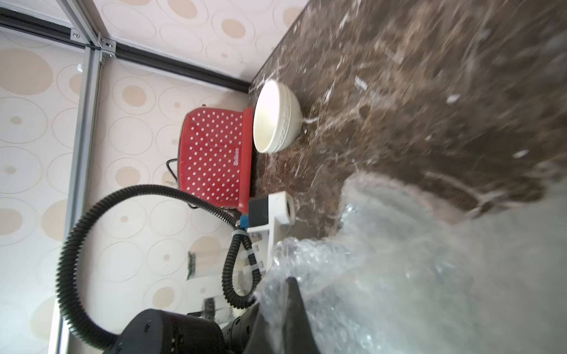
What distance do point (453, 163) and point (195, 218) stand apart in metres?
0.66

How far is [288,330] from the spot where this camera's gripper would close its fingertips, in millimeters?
31

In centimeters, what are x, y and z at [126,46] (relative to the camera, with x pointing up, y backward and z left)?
(33.9, -55.4, 43.6)

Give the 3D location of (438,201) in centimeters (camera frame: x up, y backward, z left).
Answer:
(-1.9, -15.9, -12.5)

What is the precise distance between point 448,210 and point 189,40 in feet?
2.13

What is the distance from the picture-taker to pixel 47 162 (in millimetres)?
490

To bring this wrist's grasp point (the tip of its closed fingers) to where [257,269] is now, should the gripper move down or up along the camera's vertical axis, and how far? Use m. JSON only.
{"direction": "down", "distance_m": 0.038}

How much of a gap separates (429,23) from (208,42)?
53.3cm

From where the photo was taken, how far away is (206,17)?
1.508ft

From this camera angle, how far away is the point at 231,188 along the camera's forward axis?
0.52m

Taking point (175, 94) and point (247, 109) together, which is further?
point (175, 94)

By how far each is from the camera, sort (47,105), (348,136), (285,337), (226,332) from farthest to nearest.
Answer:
(47,105) → (348,136) → (226,332) → (285,337)

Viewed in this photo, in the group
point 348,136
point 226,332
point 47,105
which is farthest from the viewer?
point 47,105

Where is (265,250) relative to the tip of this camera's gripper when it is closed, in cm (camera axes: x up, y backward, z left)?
(-2.2, -11.2, 1.8)

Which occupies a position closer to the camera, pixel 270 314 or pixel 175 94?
pixel 270 314

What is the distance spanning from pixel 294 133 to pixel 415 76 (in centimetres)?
18.2

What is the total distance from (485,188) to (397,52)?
14.2 centimetres

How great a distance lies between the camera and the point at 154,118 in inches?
23.67

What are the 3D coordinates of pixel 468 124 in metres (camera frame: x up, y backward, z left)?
(0.035, -0.146, -0.137)

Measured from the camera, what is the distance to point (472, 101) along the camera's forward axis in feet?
0.47

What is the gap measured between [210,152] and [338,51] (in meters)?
0.37

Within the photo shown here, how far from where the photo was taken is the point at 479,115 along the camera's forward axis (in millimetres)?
141

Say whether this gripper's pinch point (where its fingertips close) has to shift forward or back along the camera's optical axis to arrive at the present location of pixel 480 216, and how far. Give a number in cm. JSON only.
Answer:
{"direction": "forward", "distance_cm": 4.1}

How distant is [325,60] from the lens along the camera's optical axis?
305 millimetres

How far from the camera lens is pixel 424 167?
0.17 metres

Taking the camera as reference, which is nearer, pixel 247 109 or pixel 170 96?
pixel 247 109

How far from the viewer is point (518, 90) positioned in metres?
0.12
